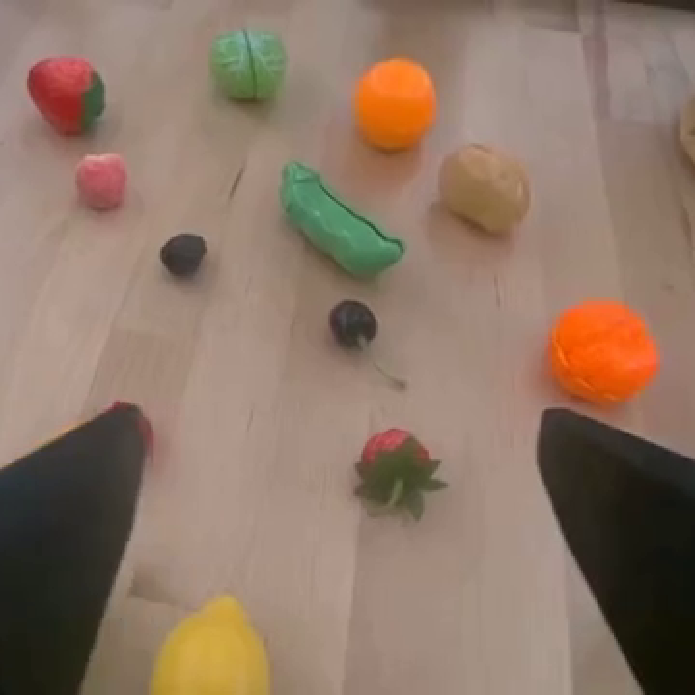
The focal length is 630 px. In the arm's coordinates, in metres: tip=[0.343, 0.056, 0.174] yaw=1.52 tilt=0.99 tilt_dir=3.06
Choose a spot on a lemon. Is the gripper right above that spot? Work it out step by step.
Lemon: pixel (213, 649)
Where the gripper would land: (278, 646)
Gap right in the image ≈ -0.025 m
Gap up in the image ≈ -0.007 m
Image right, in the arm's axes = (cos(yaw), sin(yaw)) = (cos(1.52), sin(1.52)) = (0.051, 0.999)
Image up, in the arm's axes = (-sin(yaw), cos(yaw)) = (-0.999, 0.051)
Move = gap right × image right + gap up × image up = -0.025 × (0.051, 0.999) + (-0.007) × (-0.999, 0.051) = (0.006, -0.025) m
New position = tip + move = (0.343, 0.056) + (0.006, -0.025) = (0.349, 0.031) m
Distance to move = √(0.006² + (-0.025)²) = 0.026 m
Lined up (within 0.02 m)? 0.026 ≥ 0.02, so no
